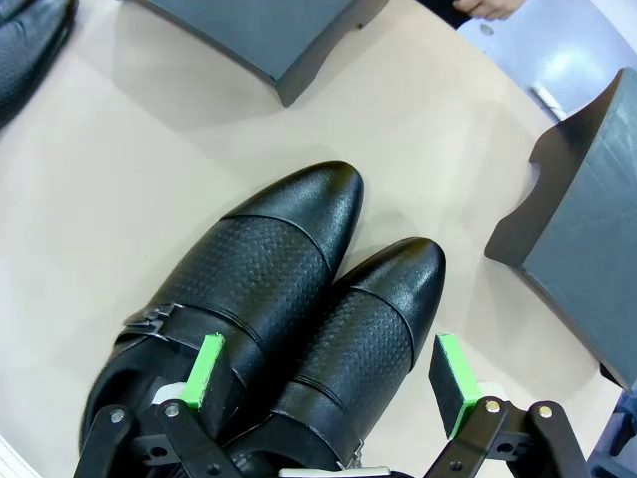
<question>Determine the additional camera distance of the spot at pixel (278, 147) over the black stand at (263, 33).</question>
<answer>6 cm</answer>
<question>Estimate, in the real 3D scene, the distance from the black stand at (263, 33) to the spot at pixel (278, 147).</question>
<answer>9 cm</answer>
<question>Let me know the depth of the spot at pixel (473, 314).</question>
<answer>28 cm</answer>
